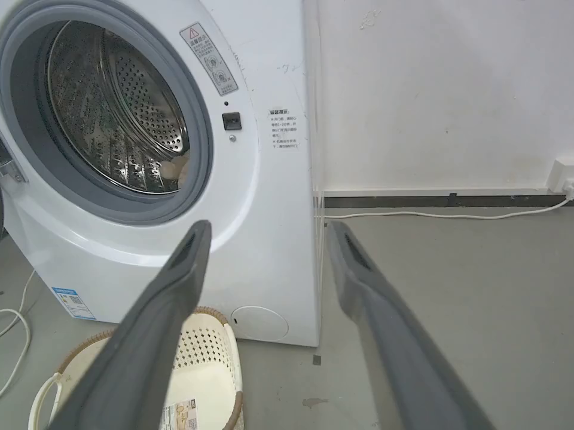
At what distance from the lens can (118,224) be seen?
499mm

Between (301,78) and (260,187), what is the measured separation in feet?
0.47

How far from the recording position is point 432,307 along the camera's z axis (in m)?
0.68

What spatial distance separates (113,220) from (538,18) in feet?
3.32

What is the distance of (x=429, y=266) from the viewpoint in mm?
782

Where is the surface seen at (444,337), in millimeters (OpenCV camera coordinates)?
(319, 250, 620)

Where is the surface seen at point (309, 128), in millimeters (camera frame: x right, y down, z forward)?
(25, -101, 342)

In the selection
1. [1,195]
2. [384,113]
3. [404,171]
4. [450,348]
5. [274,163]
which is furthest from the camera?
[404,171]

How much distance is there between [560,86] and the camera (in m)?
0.75

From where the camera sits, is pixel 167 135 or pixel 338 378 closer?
pixel 338 378

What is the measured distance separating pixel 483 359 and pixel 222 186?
23.23 inches

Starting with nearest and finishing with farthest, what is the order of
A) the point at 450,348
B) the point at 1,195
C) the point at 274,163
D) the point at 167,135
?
1. the point at 274,163
2. the point at 1,195
3. the point at 450,348
4. the point at 167,135

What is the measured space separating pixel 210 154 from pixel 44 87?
1.067 feet

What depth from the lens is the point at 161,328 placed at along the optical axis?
0.07 metres

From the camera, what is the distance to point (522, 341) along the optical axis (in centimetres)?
60.1

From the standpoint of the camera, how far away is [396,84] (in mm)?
789

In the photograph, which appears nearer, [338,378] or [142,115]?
[338,378]

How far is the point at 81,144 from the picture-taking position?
524mm

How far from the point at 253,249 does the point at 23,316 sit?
2.542 ft

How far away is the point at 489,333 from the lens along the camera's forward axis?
2.046 ft

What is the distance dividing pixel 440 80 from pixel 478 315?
0.57 metres

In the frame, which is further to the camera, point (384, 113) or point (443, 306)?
point (384, 113)

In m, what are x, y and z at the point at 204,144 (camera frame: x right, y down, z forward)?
(-0.112, -0.096, 0.385)
